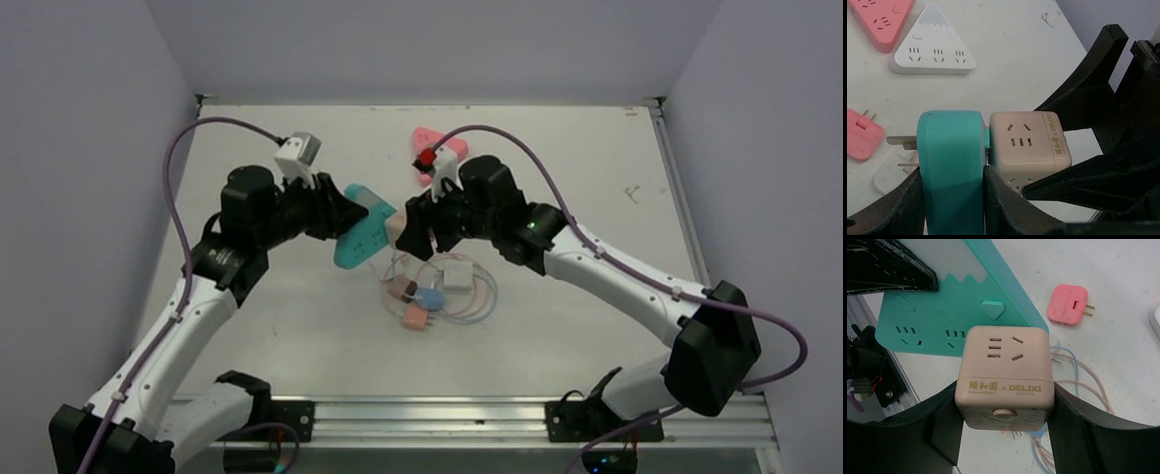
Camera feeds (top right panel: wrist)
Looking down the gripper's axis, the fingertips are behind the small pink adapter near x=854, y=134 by 136 millimeters.
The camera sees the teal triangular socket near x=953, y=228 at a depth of 129 millimeters.
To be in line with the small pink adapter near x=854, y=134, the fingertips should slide 145 millimeters to the left.
